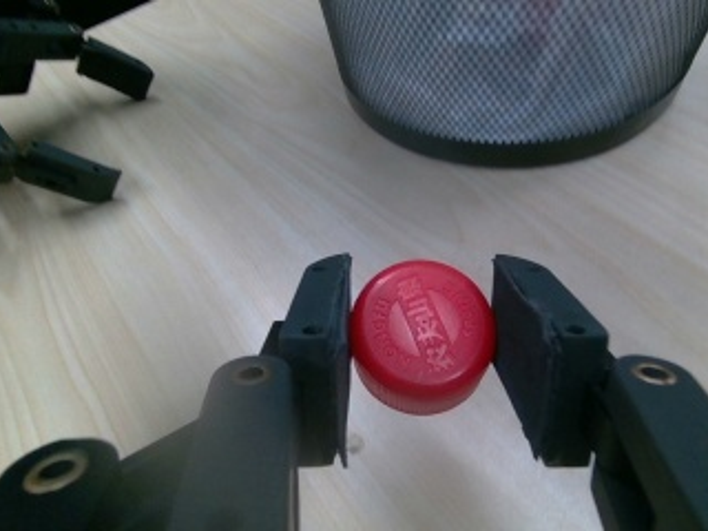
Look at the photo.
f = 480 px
From this vantage point, how far off is pixel 492,350? 3.6 inches
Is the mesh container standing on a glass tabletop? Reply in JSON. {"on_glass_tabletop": false, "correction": "the surface under the mesh container has a light wood grain look"}
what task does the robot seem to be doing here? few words gripping something by its red cap
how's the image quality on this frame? It's a bit soft and low-res, but the main objects are easy to make out.
Tell me how far into the scene the red bottle cap @ 423,335 sits, measured from the camera. 3.5 inches
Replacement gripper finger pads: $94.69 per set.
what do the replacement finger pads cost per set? They cost $94.69 per set.
I need to know: is pixel 686,277 nearer the camera than pixel 226,151 is? yes
What is the distance between the red bottle cap @ 423,335 and pixel 487,412, measured point to point? 3.4 inches
